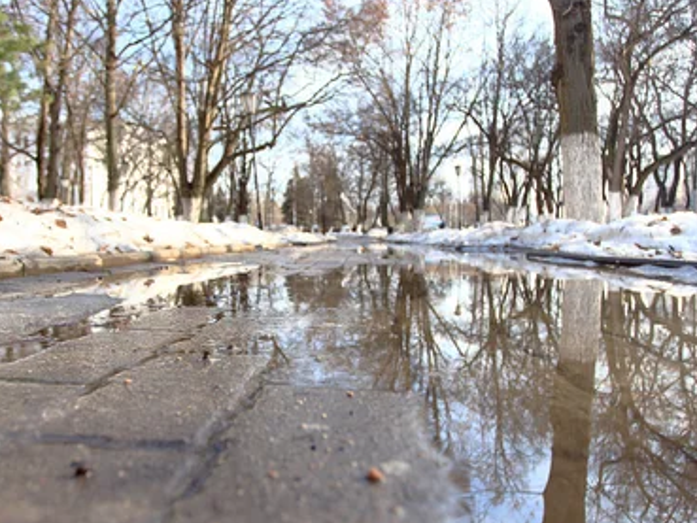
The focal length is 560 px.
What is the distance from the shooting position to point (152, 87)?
2829 cm

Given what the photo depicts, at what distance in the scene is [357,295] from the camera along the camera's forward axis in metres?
5.61

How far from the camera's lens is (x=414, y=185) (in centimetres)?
3114

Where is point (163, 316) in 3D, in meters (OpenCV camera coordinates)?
(-1.37, 0.40, 4.08)

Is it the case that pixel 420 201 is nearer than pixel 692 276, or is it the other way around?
pixel 692 276

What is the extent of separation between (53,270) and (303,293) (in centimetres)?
373

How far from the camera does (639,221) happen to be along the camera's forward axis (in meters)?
9.94

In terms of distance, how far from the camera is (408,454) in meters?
1.62

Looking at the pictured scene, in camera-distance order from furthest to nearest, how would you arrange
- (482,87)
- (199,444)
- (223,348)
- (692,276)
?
(482,87) → (692,276) → (223,348) → (199,444)

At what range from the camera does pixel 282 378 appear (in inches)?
94.6

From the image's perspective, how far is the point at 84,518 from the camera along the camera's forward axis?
1.16 metres

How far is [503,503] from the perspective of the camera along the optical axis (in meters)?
1.45

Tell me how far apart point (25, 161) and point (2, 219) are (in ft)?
108

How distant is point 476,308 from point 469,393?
2.51 meters

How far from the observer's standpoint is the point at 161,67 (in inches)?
620

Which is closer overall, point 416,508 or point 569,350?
point 416,508

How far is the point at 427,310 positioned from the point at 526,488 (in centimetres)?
314

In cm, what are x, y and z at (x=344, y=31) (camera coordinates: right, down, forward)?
(-12, -668, 1597)

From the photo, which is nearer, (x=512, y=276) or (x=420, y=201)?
(x=512, y=276)

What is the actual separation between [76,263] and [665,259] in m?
8.07

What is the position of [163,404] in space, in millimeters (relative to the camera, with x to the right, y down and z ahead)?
(-656, 506, 1958)

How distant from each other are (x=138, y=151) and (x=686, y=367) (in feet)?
140

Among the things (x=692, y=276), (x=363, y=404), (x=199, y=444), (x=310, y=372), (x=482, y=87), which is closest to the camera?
(x=199, y=444)
